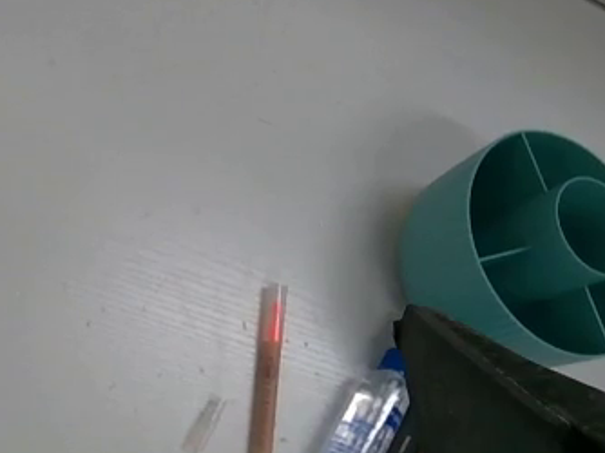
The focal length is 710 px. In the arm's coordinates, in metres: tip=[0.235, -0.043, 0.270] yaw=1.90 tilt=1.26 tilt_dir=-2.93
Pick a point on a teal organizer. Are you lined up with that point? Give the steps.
Teal organizer: pixel (526, 247)
Spot straight below the gripper: (45, 434)
Gap right in the picture ≈ 0.262 m
Gap up in the picture ≈ 0.106 m
Picture right, in the arm's axes = (cos(yaw), sin(yaw)) = (cos(1.90), sin(1.90)) = (-0.323, 0.946)
Picture up, in the arm's axes = (-sin(yaw), cos(yaw)) = (-0.946, -0.323)
Move = gap right × picture right + gap up × picture up = 0.262 × (-0.323, 0.946) + 0.106 × (-0.946, -0.323) = (-0.185, 0.214) m
New position = tip + move = (0.235, -0.043) + (-0.185, 0.214) = (0.050, 0.171) m
Distance to move = √((-0.185)² + 0.214²) = 0.283 m
Lined up (within 0.02 m)? 0.283 ≥ 0.02, so no
